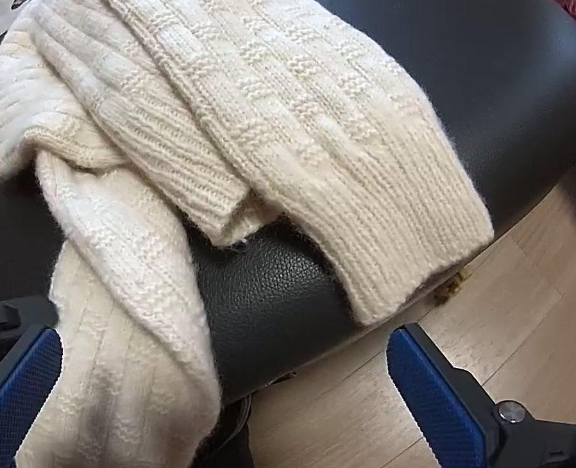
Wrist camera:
**Question:** Along the viewing direction, how far away is the surface at <29, 54>, in cm? Reply in plain English.
**Answer:** Close to 30.2cm.

**Question:** Can you tell if the surface at <438, 431> is closer to the camera than the surface at <374, 268>?
**Answer:** Yes

**Question:** In this picture, how far from the camera is the surface at <194, 416>, in cm? Reply in plain English.
**Answer:** Around 18.4cm.

**Question:** I need to know if the surface at <289, 204> is closer than 40cm to the camera.
**Answer:** Yes

**Question:** Could you estimate how far the surface at <341, 256> is from the camera, in cm? Reply in plain English.
**Answer:** Roughly 19.3cm from the viewpoint.

**Question:** For the log: distance between the surface at <298, 338> and the surface at <341, 256>, in cm? Reply in plain English.
**Answer:** 4.7cm or so.

